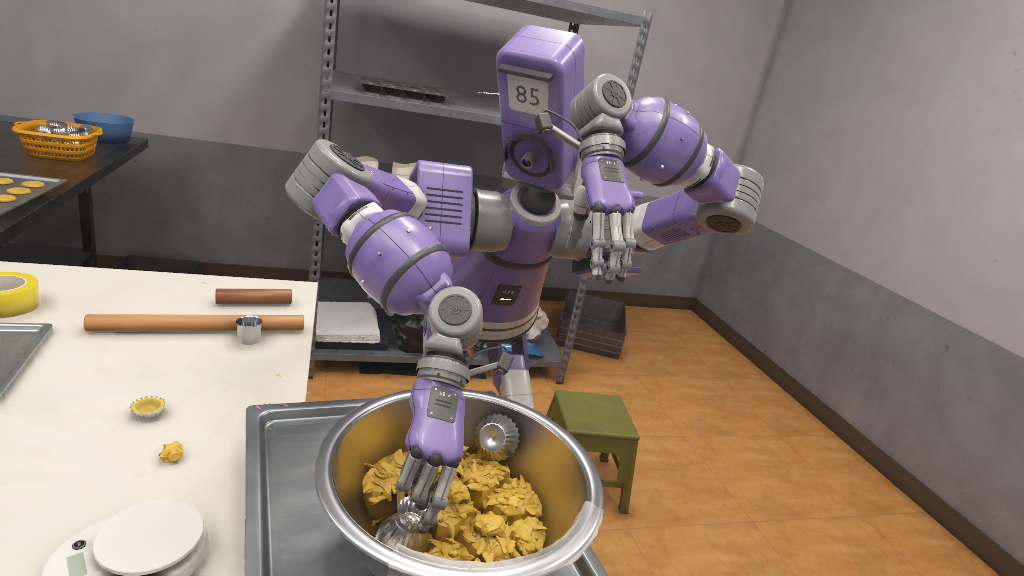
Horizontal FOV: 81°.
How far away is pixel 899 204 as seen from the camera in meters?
2.597

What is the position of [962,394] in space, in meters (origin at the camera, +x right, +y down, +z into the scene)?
(1.708, 0.404, 2.288)

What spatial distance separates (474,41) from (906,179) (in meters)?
2.070

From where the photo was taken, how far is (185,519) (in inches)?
29.56

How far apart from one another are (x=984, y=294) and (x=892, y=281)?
387 mm

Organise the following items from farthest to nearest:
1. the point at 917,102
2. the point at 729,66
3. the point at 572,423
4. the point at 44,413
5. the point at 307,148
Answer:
the point at 729,66, the point at 307,148, the point at 917,102, the point at 572,423, the point at 44,413

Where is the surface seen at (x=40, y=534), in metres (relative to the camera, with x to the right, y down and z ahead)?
(-0.576, 0.301, 0.737)

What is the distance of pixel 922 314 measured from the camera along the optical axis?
2463mm

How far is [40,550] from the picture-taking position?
71.8 centimetres

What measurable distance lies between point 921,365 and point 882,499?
1.847 feet

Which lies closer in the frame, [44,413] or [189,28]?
[44,413]

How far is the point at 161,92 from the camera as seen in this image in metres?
2.777

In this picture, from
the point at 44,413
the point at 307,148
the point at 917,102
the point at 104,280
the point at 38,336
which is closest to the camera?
the point at 44,413

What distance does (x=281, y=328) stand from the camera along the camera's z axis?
1283 mm

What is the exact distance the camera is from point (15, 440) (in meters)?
0.871

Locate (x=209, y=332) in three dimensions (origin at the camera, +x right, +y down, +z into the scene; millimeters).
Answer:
(-621, 91, 1238)

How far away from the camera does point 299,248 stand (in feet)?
10.566

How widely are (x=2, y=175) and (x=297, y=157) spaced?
1.310 meters

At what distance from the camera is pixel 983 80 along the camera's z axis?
7.522ft

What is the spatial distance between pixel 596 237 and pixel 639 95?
2.806 metres

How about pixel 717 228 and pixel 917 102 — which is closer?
pixel 717 228

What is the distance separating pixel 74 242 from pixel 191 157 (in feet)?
2.340

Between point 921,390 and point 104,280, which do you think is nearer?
point 104,280
